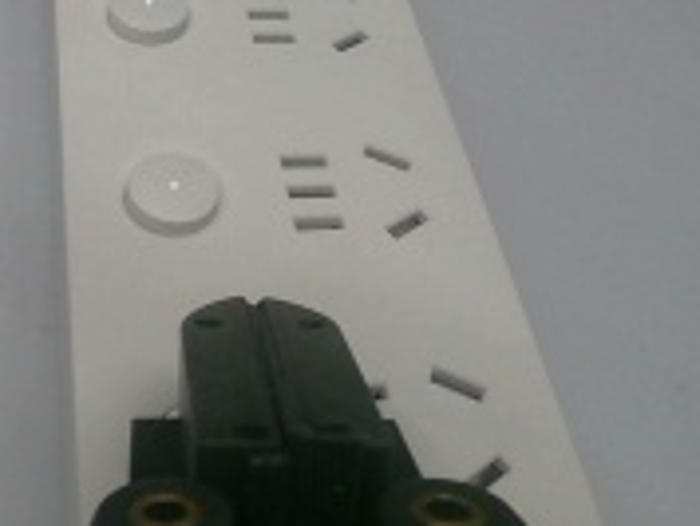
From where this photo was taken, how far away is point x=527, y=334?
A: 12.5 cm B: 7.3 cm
A
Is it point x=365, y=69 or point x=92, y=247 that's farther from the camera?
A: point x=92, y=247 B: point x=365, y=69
B
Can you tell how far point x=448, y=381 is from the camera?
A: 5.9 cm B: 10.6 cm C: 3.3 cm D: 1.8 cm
B
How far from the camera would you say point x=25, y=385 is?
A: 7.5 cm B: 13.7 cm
B
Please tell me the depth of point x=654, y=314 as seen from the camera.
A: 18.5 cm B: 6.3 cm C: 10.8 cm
A
